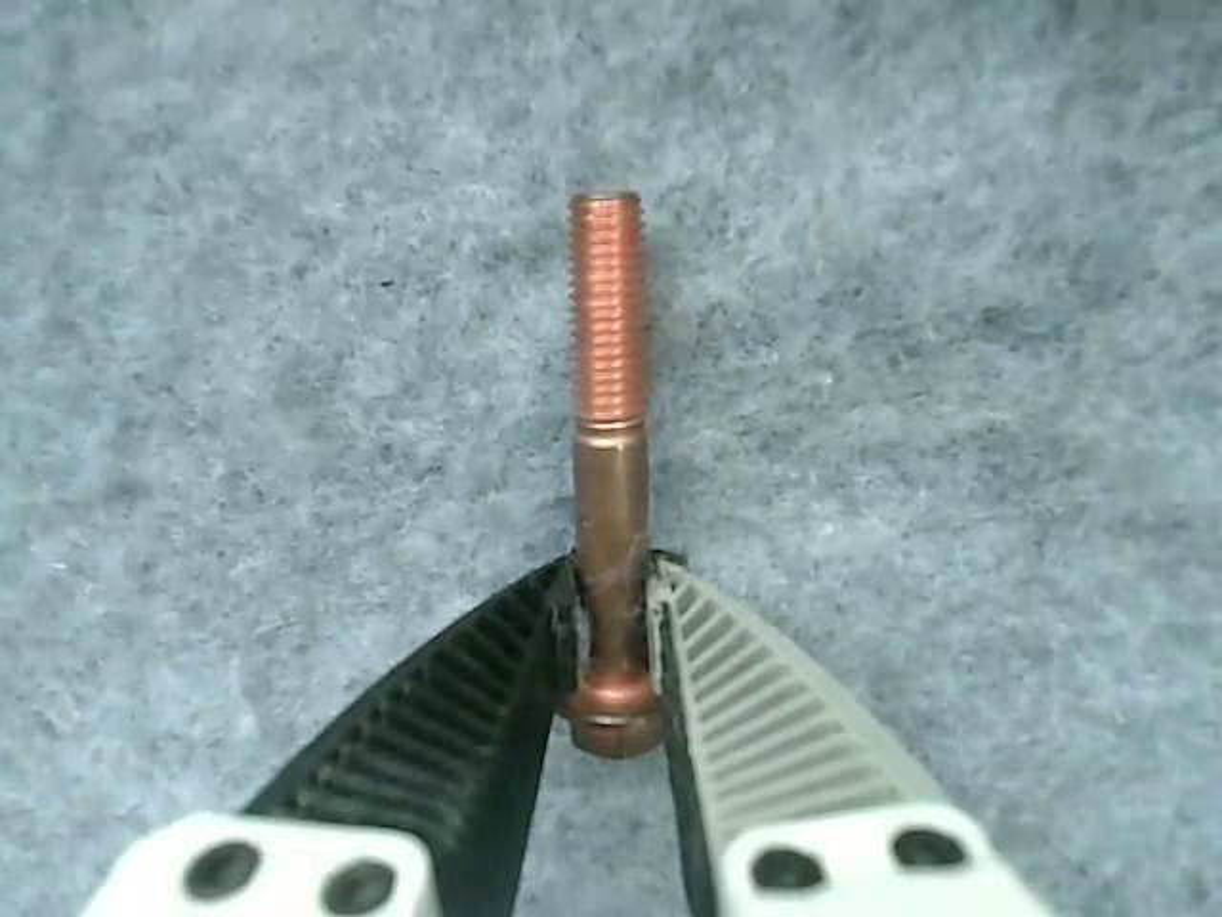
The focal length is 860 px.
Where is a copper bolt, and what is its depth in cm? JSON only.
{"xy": [611, 478], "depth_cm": 11.2}
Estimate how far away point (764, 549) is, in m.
0.126
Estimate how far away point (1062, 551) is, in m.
0.120
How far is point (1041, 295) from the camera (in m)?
0.112
